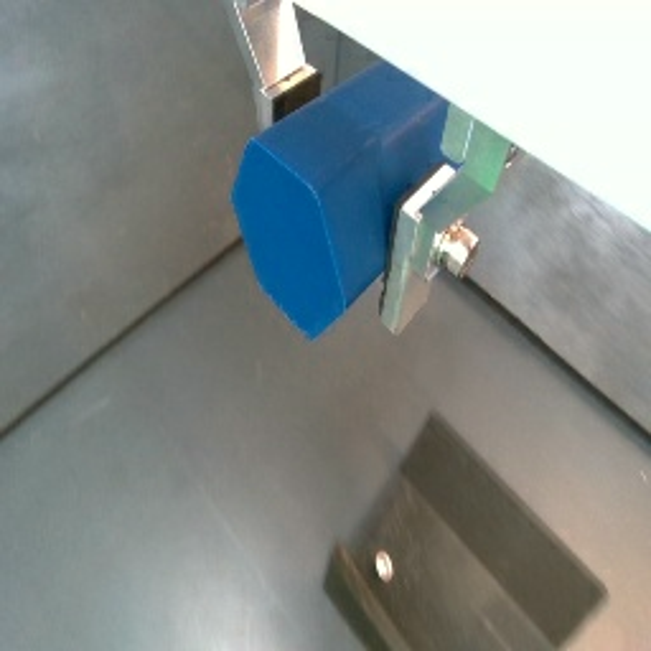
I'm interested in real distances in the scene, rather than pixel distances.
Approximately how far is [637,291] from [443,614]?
0.228 m

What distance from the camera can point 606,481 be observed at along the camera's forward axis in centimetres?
28.4

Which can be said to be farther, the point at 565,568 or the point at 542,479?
the point at 542,479

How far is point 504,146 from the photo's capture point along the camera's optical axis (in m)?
0.089

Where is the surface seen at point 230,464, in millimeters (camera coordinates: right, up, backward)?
(-61, -71, -277)

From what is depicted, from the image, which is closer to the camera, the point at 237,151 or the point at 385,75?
the point at 385,75

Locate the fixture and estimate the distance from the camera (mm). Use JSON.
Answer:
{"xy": [471, 555], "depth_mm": 251}

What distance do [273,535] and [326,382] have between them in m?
0.093

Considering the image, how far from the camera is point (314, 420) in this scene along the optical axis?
29.5cm

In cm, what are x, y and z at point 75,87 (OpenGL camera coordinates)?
(-17.5, 13.0, -28.4)

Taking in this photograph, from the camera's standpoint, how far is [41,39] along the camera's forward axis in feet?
0.890

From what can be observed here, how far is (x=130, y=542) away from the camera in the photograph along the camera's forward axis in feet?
0.827

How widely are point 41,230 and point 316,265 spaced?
0.844ft

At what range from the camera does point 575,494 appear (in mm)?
279

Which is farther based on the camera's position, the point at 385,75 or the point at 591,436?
the point at 591,436

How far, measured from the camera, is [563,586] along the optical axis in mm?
227

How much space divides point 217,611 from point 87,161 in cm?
25.2

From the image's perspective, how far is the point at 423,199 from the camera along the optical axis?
0.107 meters
